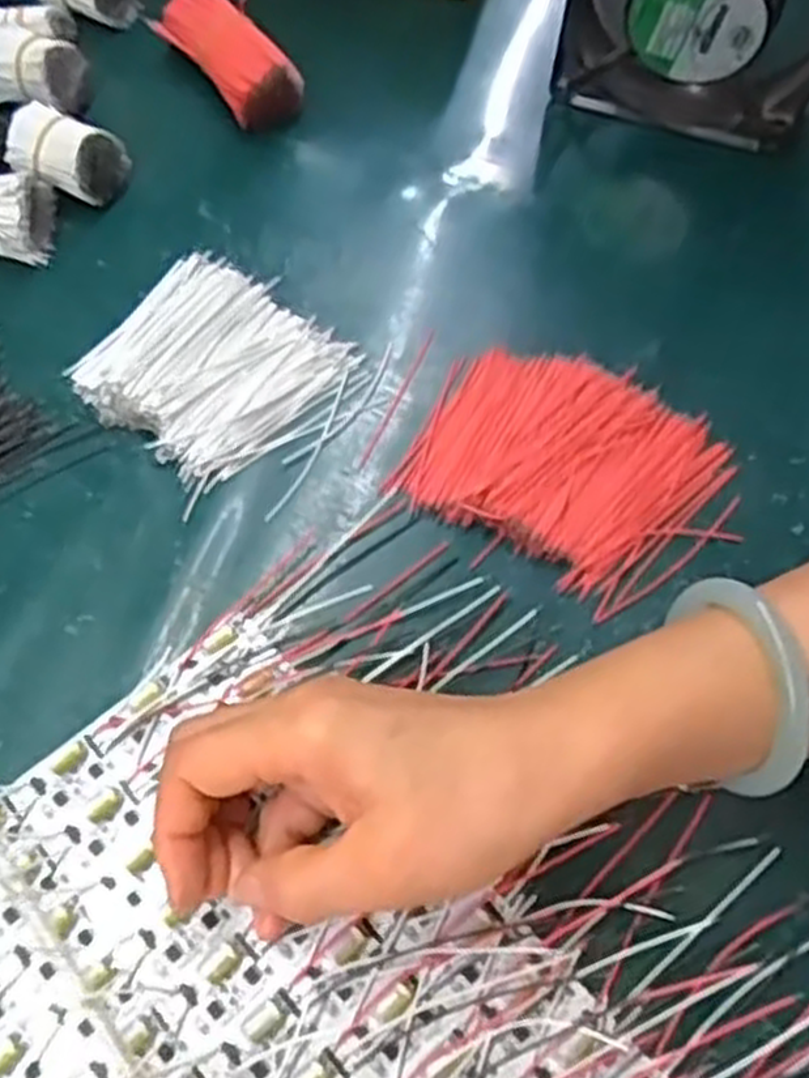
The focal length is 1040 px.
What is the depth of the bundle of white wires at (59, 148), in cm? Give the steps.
Opposite edges: (7, 126), (128, 183)
Actual size ≈ 6.4 cm
Size in the image = √((128 - 7)² + (183 - 126)²) = 134 px
Distance from the camera = focal length · actual size / size in the image = 1040 · 6.4 / 134 = 49.7 cm
